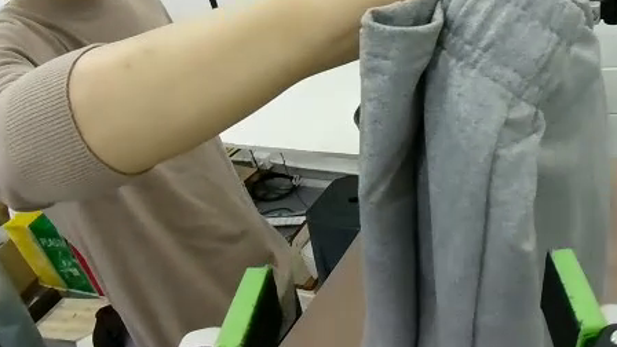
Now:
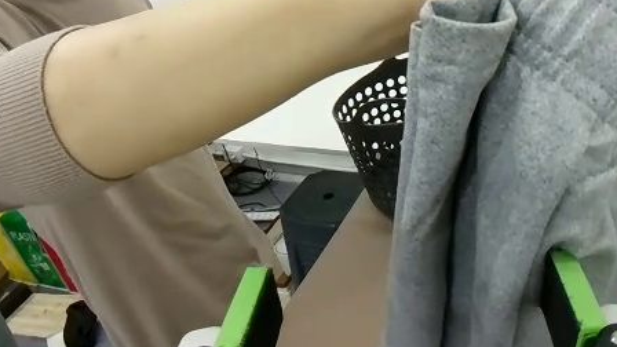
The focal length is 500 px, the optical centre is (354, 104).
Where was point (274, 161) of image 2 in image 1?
[301, 167]
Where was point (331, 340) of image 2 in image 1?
[350, 335]
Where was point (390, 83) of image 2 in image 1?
hidden
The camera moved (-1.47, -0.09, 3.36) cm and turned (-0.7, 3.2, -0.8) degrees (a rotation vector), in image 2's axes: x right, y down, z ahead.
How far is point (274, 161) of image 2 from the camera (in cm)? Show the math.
Match in image 1: (301, 167)
Lens distortion: small
Without the rotation = (301, 167) rotated by (0.7, -3.2, 0.8) degrees = (272, 160)
Shift in x = 272 - 274 = -2 px, too small to triangulate
Depth ≈ 258.5 cm
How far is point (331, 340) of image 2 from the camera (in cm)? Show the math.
Match in image 1: (350, 335)
Lens distortion: too large to triangulate
Depth ≈ 61.1 cm
